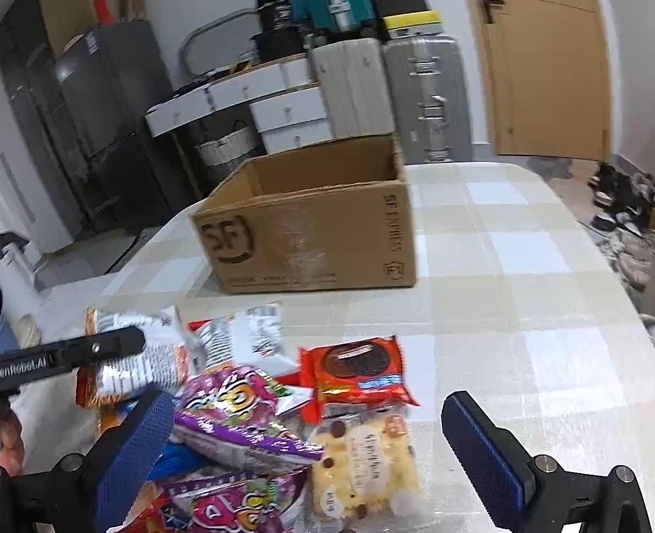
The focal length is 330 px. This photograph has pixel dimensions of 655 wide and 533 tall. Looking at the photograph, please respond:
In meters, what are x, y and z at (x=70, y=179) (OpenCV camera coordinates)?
(-2.099, -0.802, 2.048)

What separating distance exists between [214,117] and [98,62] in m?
0.94

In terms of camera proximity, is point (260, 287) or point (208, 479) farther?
point (260, 287)

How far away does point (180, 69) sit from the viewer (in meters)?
1.85

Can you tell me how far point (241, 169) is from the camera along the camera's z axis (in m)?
0.42

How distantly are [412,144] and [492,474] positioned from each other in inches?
64.38

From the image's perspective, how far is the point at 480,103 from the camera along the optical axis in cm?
172.8

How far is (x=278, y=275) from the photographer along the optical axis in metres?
0.32

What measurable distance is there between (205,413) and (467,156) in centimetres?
164.4

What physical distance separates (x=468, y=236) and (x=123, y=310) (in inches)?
17.81

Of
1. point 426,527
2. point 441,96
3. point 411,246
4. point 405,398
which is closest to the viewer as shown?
point 426,527

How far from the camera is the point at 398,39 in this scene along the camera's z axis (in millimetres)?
1264

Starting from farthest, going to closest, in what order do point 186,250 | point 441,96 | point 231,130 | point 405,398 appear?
point 231,130 → point 441,96 → point 186,250 → point 405,398

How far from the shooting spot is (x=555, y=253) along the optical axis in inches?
11.72

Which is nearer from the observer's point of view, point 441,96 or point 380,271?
point 380,271

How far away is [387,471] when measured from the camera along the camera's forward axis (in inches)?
6.12

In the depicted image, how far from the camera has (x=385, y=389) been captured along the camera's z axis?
191 millimetres

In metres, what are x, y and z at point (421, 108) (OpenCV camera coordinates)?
(0.448, -0.757, 1.392)

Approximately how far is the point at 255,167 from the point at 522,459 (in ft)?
1.45

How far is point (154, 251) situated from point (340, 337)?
1.340 feet

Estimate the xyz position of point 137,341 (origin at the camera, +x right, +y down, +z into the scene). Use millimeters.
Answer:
(-141, 53, 209)

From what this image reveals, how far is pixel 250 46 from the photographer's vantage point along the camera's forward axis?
5.506 ft

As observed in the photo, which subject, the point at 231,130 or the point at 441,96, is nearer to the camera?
the point at 441,96
